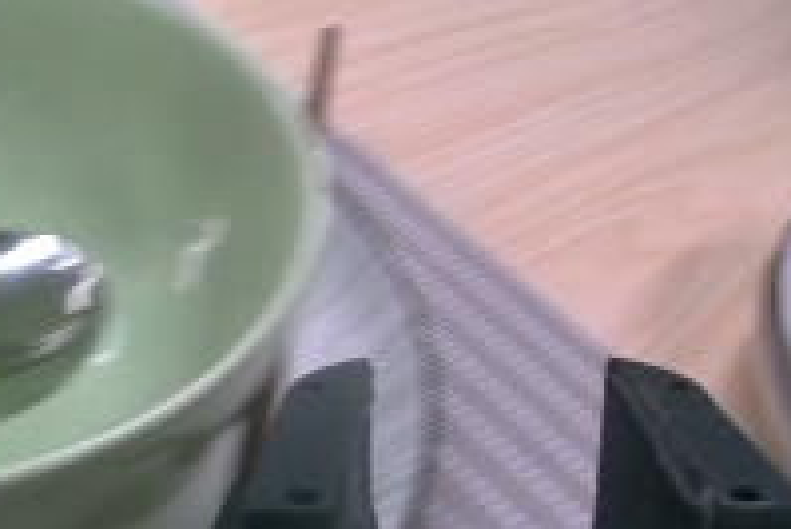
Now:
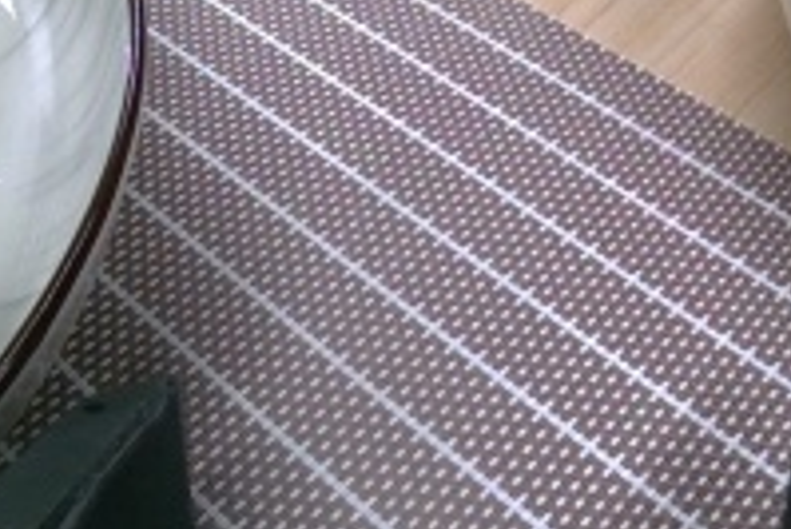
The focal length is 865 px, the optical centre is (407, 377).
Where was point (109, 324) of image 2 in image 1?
hidden
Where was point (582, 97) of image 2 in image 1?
hidden
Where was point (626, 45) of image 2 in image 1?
hidden
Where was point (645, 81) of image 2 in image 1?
hidden
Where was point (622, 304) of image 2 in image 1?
out of view
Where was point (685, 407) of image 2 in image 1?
out of view
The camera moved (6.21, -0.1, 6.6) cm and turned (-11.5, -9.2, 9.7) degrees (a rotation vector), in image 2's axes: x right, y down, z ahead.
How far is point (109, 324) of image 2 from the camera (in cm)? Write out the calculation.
Match in image 1: hidden, so can't triangulate
Depth by eye ≈ 12.1 cm
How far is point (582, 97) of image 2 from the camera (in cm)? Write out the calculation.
Match in image 1: hidden, so can't triangulate
Depth by eye ≈ 14.3 cm
